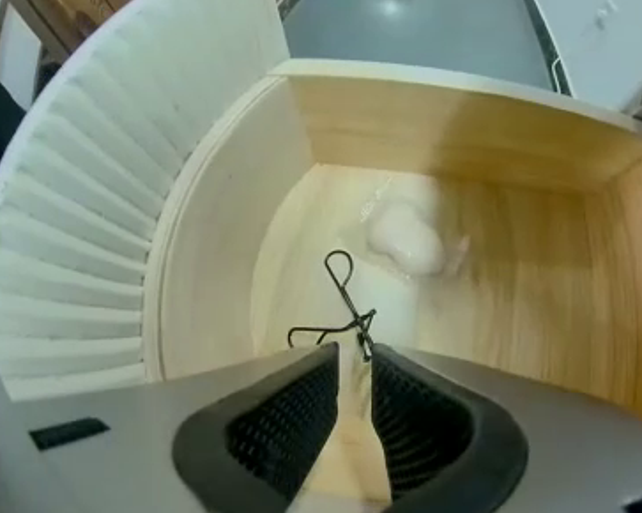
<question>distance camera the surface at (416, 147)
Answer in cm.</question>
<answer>18.1 cm, roughly.</answer>
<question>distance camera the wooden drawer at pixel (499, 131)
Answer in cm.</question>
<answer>14.3 cm, roughly.</answer>
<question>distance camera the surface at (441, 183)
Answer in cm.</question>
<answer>20.8 cm, roughly.</answer>
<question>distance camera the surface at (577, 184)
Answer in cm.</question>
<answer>16.4 cm, roughly.</answer>
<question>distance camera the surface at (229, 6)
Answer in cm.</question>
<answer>9.7 cm, roughly.</answer>
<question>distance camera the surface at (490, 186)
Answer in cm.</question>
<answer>20.0 cm, roughly.</answer>
